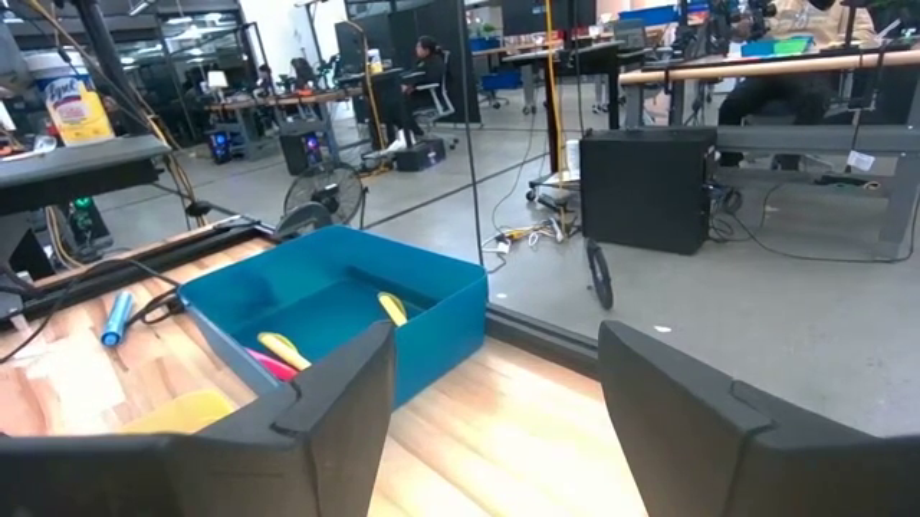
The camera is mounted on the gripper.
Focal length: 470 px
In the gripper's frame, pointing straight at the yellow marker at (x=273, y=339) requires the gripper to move down.
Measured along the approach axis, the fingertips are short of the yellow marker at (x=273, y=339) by 28.1 cm.
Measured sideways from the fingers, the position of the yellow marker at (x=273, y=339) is 17.9 cm left.
